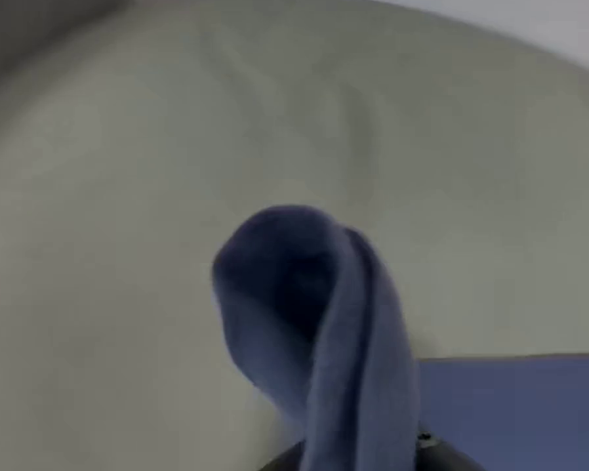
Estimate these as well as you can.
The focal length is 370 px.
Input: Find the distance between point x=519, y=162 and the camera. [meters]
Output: approximately 0.364 meters
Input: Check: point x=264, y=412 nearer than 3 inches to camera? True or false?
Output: false
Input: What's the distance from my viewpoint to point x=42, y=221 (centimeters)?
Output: approximately 25.7 centimeters
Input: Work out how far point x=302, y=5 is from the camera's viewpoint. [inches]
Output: approximately 26.2 inches
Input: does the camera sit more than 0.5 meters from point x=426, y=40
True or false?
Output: true
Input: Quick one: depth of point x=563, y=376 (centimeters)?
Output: approximately 19.5 centimeters
